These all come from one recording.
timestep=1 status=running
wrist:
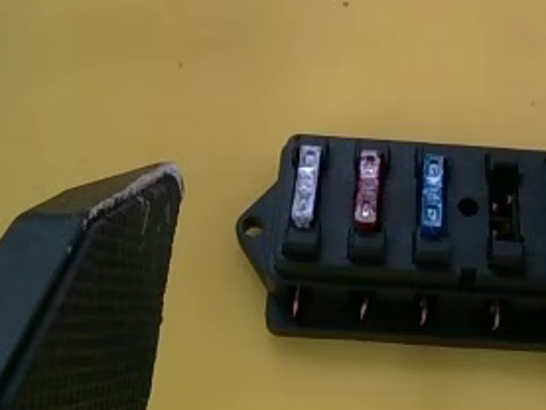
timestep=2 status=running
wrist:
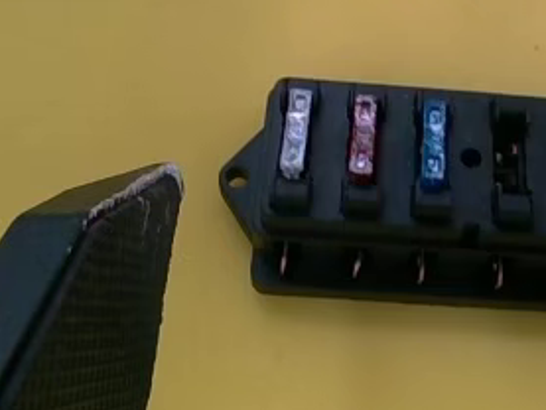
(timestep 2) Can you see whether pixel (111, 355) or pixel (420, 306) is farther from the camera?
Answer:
Pixel (420, 306).
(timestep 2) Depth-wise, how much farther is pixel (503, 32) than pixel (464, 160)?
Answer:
Roughly 37 mm.
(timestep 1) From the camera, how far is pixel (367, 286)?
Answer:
Roughly 184 mm.
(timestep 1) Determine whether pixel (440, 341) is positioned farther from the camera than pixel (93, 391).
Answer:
Yes.
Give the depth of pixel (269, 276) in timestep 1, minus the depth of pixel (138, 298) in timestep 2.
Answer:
103 mm.
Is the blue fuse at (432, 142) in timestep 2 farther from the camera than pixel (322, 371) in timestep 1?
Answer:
No.
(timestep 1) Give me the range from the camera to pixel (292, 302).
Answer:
Roughly 194 mm.
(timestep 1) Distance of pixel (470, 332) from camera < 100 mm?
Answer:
No.
